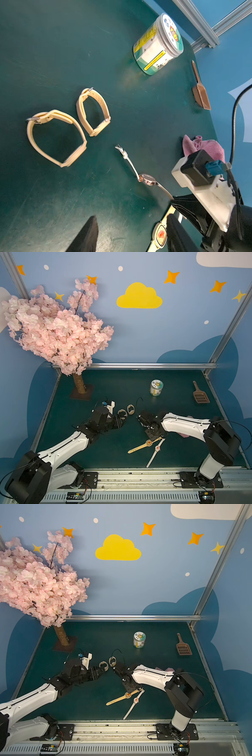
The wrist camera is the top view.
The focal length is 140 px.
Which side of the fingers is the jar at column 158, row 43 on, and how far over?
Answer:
5.2 centimeters right
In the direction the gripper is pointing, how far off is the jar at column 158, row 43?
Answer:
27.2 centimeters
